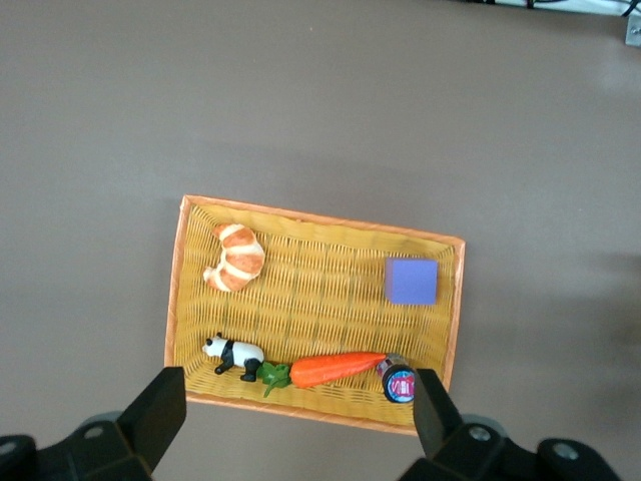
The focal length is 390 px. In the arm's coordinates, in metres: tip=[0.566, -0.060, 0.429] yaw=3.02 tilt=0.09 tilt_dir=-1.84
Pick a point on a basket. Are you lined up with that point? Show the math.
Basket: pixel (316, 301)
Spot straight below the gripper: (314, 286)
Offset right in the image ≈ 0.004 m
Offset up in the image ≈ -0.023 m
Image right, in the arm's axes = (cos(yaw), sin(yaw)) = (cos(3.02), sin(3.02)) = (-0.993, 0.121)
Image up, in the arm's axes = (-sin(yaw), cos(yaw)) = (-0.121, -0.993)
Move = offset right × image right + offset up × image up = 0.004 × (-0.993, 0.121) + (-0.023) × (-0.121, -0.993) = (-0.001, 0.023) m
New position = tip + move = (0.566, -0.060) + (-0.001, 0.023) = (0.565, -0.037) m
Length of the move = √((-0.001)² + 0.023²) = 0.023 m
Lined up (within 0.02 m)? 0.023 ≥ 0.02, so no
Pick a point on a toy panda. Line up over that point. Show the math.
Toy panda: pixel (241, 355)
Spot straight below the gripper: (314, 286)
Offset right in the image ≈ -0.106 m
Offset up in the image ≈ -0.095 m
Image right, in the arm's axes = (cos(yaw), sin(yaw)) = (cos(3.02), sin(3.02)) = (-0.993, 0.121)
Image up, in the arm's axes = (-sin(yaw), cos(yaw)) = (-0.121, -0.993)
Move = offset right × image right + offset up × image up = -0.106 × (-0.993, 0.121) + (-0.095) × (-0.121, -0.993) = (0.117, 0.082) m
New position = tip + move = (0.566, -0.060) + (0.117, 0.082) = (0.683, 0.022) m
Length of the move = √(0.117² + 0.082²) = 0.143 m
Lined up to begin with (within 0.02 m)? 0.143 ≥ 0.02, so no
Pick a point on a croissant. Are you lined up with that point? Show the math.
Croissant: pixel (241, 263)
Spot straight below the gripper: (314, 286)
Offset right in the image ≈ -0.099 m
Offset up in the image ≈ 0.040 m
Image right, in the arm's axes = (cos(yaw), sin(yaw)) = (cos(3.02), sin(3.02)) = (-0.993, 0.121)
Image up, in the arm's axes = (-sin(yaw), cos(yaw)) = (-0.121, -0.993)
Move = offset right × image right + offset up × image up = -0.099 × (-0.993, 0.121) + 0.040 × (-0.121, -0.993) = (0.093, -0.052) m
New position = tip + move = (0.566, -0.060) + (0.093, -0.052) = (0.659, -0.112) m
Length of the move = √(0.093² + (-0.052)²) = 0.107 m
Lined up (within 0.02 m)? 0.107 ≥ 0.02, so no
